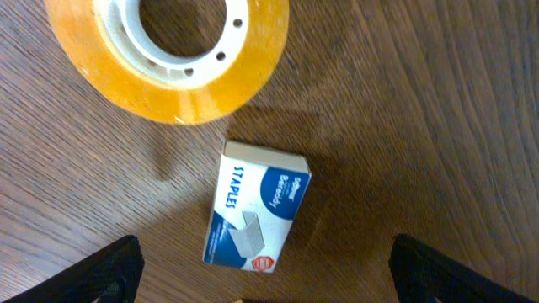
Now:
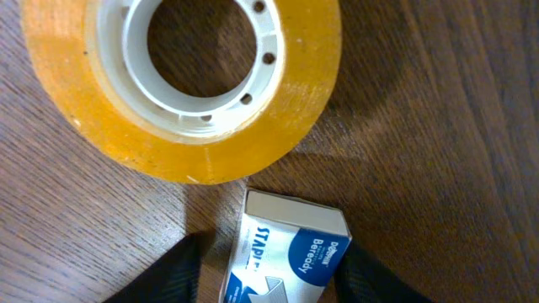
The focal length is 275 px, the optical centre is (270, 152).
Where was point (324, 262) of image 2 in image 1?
[290, 196]
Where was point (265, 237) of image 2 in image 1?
[240, 175]
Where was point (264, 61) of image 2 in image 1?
[234, 25]
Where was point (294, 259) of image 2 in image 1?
[265, 195]
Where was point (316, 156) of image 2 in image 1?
[282, 110]
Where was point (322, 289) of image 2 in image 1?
[290, 222]
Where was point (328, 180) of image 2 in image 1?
[293, 131]
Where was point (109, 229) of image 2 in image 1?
[107, 181]
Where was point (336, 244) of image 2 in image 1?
[299, 180]
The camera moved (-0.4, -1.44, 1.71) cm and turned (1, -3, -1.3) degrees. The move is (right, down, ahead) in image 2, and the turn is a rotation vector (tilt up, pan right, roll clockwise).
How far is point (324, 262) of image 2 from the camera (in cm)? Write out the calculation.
Match in image 1: (290, 196)
Lens distortion: small
With the camera's turn undone = (290, 196) rotated by (-1, 3, 1.3) degrees = (304, 202)
Parallax in y = 202 - 262 = -60 px
Pixels from centre = 202 - 152 = 50 px
Depth = (focal length * move down - pixels from centre * move ahead) / parallax = (275 * (-1.44) - 50 * 1.71) / (-60) = (-396 - 85.5) / (-60) = -481.5 / (-60) = 8.0 cm
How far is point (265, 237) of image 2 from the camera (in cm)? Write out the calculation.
Match in image 1: (240, 175)
Lens distortion: small
With the camera's turn undone = (240, 175) rotated by (-1, 3, 1.3) degrees = (254, 179)
Parallax in y = 179 - 237 = -58 px
Pixels from centre = 179 - 152 = 27 px
Depth = (focal length * move down - pixels from centre * move ahead) / parallax = (275 * (-1.44) - 27 * 1.71) / (-58) = (-396 - 46.17) / (-58) = -442.17 / (-58) = 7.6 cm
